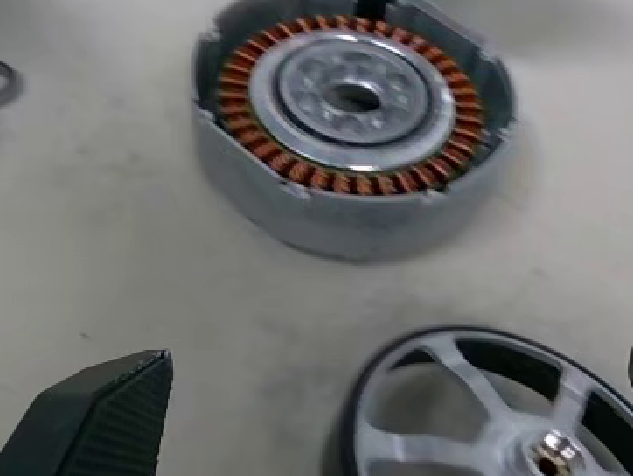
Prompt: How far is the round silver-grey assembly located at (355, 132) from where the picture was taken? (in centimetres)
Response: Close to 19.4 centimetres.

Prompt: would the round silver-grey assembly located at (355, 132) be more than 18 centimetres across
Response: No

